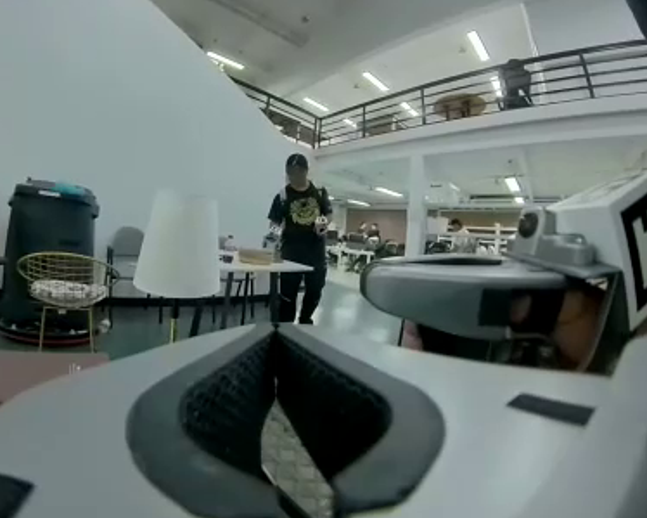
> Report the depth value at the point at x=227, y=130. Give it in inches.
Around 103.0 inches.
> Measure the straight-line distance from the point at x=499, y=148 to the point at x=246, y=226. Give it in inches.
About 147.0 inches apart.
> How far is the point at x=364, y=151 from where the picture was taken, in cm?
The camera is 483.1 centimeters from the point at x=364, y=151.
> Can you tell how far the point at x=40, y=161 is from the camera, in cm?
I'd estimate 127.6 centimeters.
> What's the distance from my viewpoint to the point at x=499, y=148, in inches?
I'd say 132.4 inches.
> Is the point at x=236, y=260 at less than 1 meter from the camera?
no
